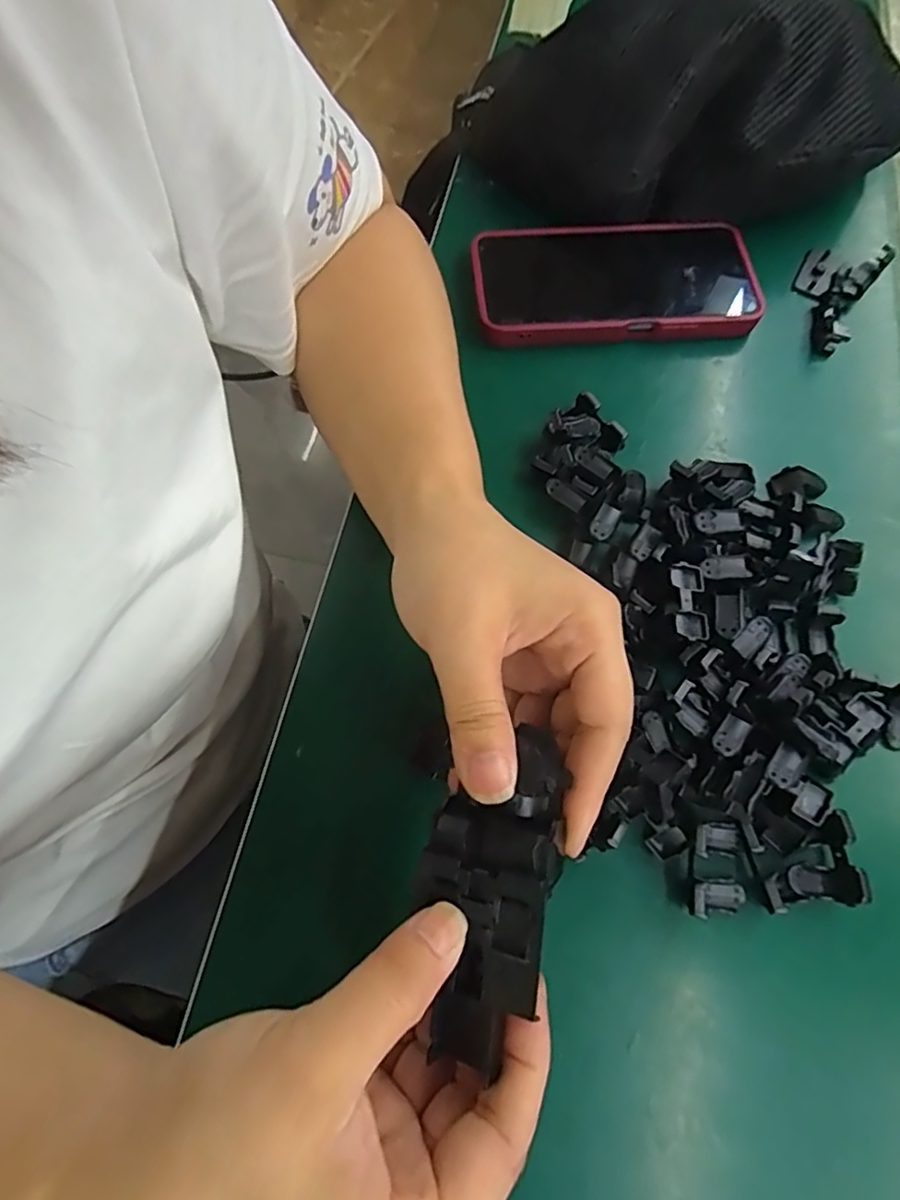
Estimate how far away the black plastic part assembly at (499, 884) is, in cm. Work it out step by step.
Edge pixels: (522, 724), (459, 1063)
True size across the line of sight: about 11.1 cm
Size in pixels = sqrt((522 - 459)^2 + (1063 - 724)^2) = 345 px
Focal length: about 610 px
Depth = focal length * true size / size in pixels = 610 * 11.1 / 345 = 19.6 cm
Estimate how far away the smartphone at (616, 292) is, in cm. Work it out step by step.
Edge pixels: (473, 288), (756, 277)
True size across the line of sight: about 17.2 cm
Size in pixels = sqrt((756 - 473)^2 + (288 - 277)^2) = 283 px
Depth = focal length * true size / size in pixels = 610 * 17.2 / 283 = 37.1 cm
